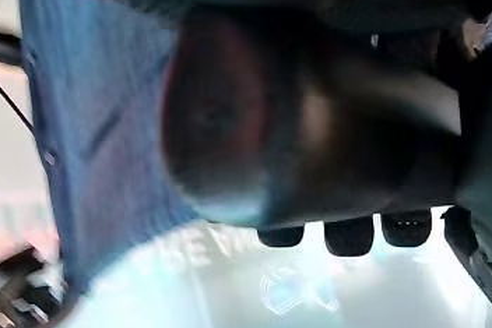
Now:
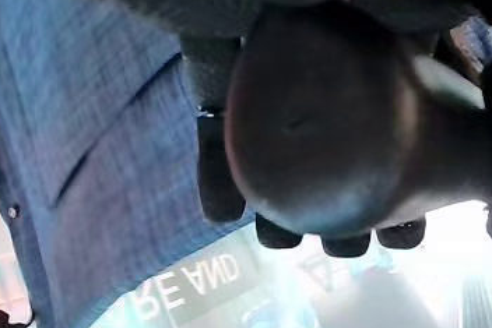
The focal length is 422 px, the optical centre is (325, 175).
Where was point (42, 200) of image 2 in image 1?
[77, 150]
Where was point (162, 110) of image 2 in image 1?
hidden
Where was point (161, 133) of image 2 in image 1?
hidden
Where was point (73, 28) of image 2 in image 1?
out of view
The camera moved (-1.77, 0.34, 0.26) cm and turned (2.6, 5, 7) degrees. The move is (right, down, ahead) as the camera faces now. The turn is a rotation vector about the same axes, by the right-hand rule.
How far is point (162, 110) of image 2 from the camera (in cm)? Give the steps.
In image 1: hidden, so can't triangulate
Depth ≈ 24.4 cm
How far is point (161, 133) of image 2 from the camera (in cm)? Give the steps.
In image 1: hidden, so can't triangulate
Depth ≈ 24.3 cm
